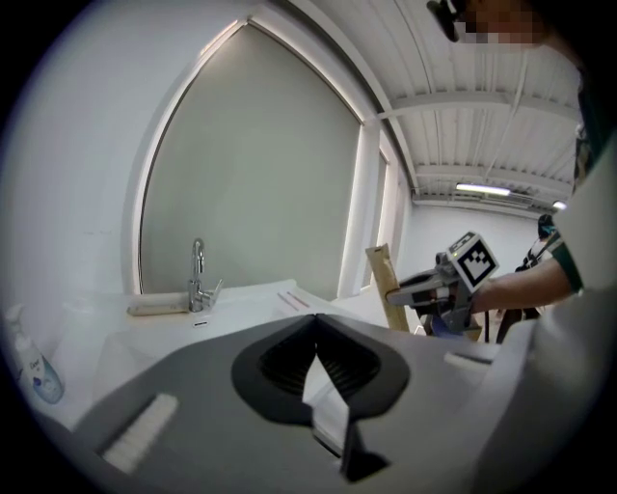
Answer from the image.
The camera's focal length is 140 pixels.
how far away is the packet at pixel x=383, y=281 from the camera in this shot It's about 241 mm away.
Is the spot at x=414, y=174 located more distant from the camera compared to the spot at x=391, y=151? yep
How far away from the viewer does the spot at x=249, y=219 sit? The camera is 696 mm from the spot at x=249, y=219.
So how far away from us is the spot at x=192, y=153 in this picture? About 448 mm from the camera.
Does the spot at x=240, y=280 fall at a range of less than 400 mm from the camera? nope
